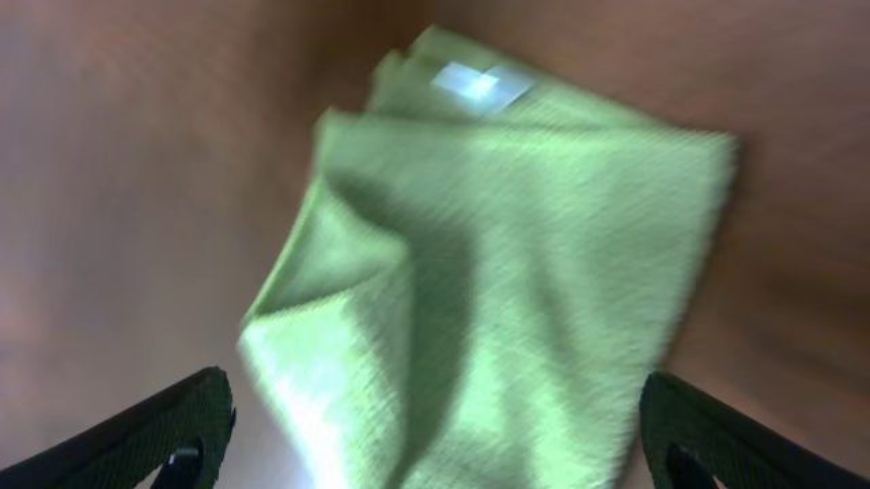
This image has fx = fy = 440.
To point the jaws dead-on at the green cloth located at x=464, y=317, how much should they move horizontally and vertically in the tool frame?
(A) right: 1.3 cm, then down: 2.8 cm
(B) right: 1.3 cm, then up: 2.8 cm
A

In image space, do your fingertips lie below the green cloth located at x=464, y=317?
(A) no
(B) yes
B

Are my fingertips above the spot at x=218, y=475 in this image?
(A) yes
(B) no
A

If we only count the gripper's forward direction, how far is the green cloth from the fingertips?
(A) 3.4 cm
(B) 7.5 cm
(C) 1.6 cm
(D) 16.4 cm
B

